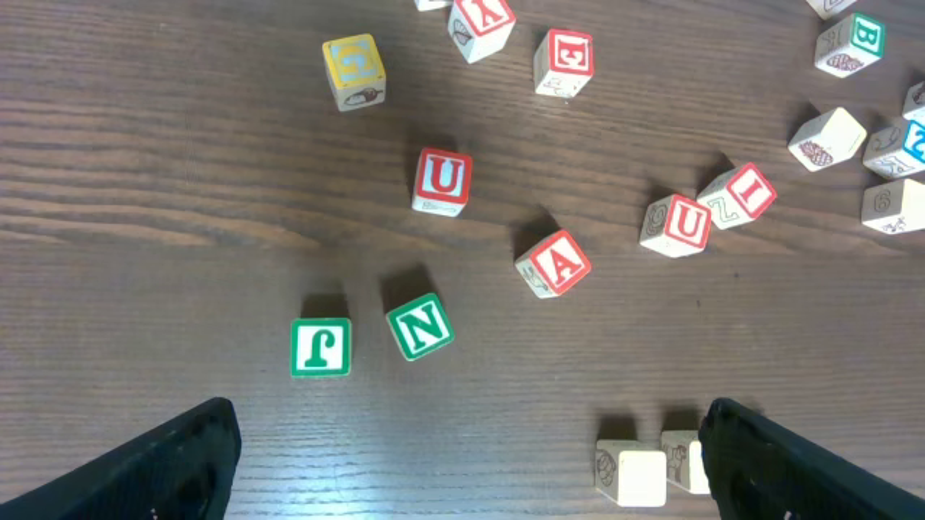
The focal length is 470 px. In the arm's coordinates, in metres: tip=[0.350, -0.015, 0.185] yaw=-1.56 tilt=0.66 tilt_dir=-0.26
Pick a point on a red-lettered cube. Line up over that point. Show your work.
Red-lettered cube: pixel (554, 265)
Spot straight below the gripper: (395, 372)
Gap right in the image: about 0.089 m
Gap up in the image: about 0.064 m
Image right, in the arm's axes = (cos(yaw), sin(yaw)) = (cos(-1.56), sin(-1.56)) = (0.011, -1.000)
Image up, in the arm's axes = (-sin(yaw), cos(yaw)) = (1.000, 0.011)
Move = gap right * image right + gap up * image up = 0.089 * (0.011, -1.000) + 0.064 * (1.000, 0.011) = (0.065, -0.088) m
Target = tip + move = (0.350, -0.015) + (0.065, -0.088) = (0.415, -0.103) m
Distance to move = sqrt(0.065^2 + (-0.088)^2) = 0.109 m
Lined up before moving (within 0.02 m)? 0.109 >= 0.02, so no
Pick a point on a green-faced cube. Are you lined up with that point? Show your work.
Green-faced cube: pixel (320, 334)
Spot straight below the gripper: (395, 372)
Gap right in the image: about -0.043 m
Gap up in the image: about 0.020 m
Image right, in the arm's axes = (cos(yaw), sin(yaw)) = (cos(-1.56), sin(-1.56)) = (0.011, -1.000)
Image up, in the arm's axes = (-sin(yaw), cos(yaw)) = (1.000, 0.011)
Move = gap right * image right + gap up * image up = -0.043 * (0.011, -1.000) + 0.020 * (1.000, 0.011) = (0.020, 0.043) m
Target = tip + move = (0.350, -0.015) + (0.020, 0.043) = (0.370, 0.028) m
Distance to move = sqrt(0.020^2 + 0.043^2) = 0.047 m
Lined up (within 0.02 m)? 0.047 >= 0.02, so no
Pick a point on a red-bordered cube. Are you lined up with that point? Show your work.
Red-bordered cube: pixel (564, 58)
Spot straight below the gripper: (395, 372)
Gap right in the image: about 0.097 m
Gap up in the image: about 0.198 m
Image right, in the arm's axes = (cos(yaw), sin(yaw)) = (cos(-1.56), sin(-1.56)) = (0.011, -1.000)
Image up, in the arm's axes = (-sin(yaw), cos(yaw)) = (1.000, 0.011)
Move = gap right * image right + gap up * image up = 0.097 * (0.011, -1.000) + 0.198 * (1.000, 0.011) = (0.199, -0.095) m
Target = tip + move = (0.350, -0.015) + (0.199, -0.095) = (0.549, -0.110) m
Distance to move = sqrt(0.199^2 + (-0.095)^2) = 0.221 m
Lined up (within 0.02 m)? 0.221 >= 0.02, so no
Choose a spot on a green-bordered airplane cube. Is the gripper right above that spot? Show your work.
Green-bordered airplane cube: pixel (853, 42)
Spot straight below the gripper: (395, 372)
Gap right in the image: about 0.330 m
Gap up in the image: about 0.244 m
Image right, in the arm's axes = (cos(yaw), sin(yaw)) = (cos(-1.56), sin(-1.56)) = (0.011, -1.000)
Image up, in the arm's axes = (-sin(yaw), cos(yaw)) = (1.000, 0.011)
Move = gap right * image right + gap up * image up = 0.330 * (0.011, -1.000) + 0.244 * (1.000, 0.011) = (0.248, -0.327) m
Target = tip + move = (0.350, -0.015) + (0.248, -0.327) = (0.598, -0.342) m
Distance to move = sqrt(0.248^2 + (-0.327)^2) = 0.410 m
Lined up (within 0.02 m)? 0.410 >= 0.02, so no
